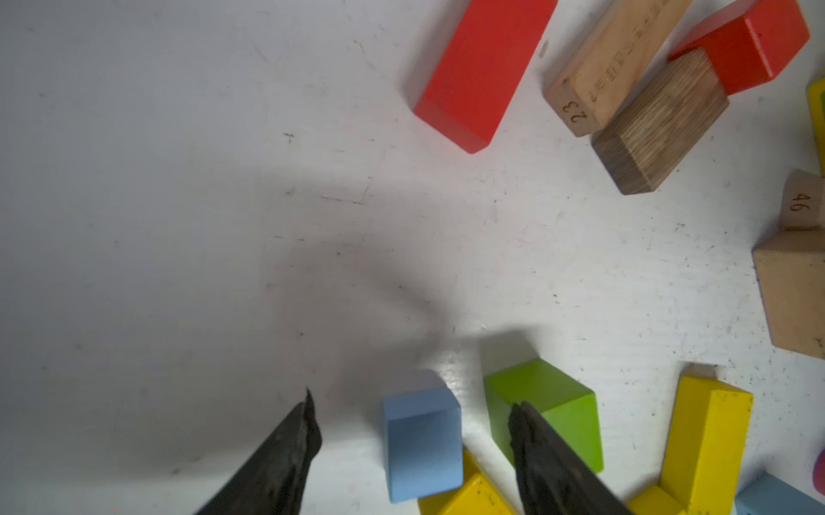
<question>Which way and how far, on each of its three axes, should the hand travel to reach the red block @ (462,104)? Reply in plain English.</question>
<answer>Travel 0.018 meters right, 0.085 meters up and 0.051 meters forward.</answer>
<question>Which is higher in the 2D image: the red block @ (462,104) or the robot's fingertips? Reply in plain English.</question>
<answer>In the 2D image, the red block @ (462,104) appears higher than the robot's fingertips.</answer>
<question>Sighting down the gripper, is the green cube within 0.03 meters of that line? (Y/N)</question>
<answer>N</answer>
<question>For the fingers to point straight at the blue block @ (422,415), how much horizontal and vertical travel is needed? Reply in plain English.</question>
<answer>Correction is 0.004 meters right and 0.010 meters down.</answer>
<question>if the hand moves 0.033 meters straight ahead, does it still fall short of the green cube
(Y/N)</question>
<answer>N</answer>
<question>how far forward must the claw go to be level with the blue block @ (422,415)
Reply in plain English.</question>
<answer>The blue block @ (422,415): 0.007 meters.</answer>
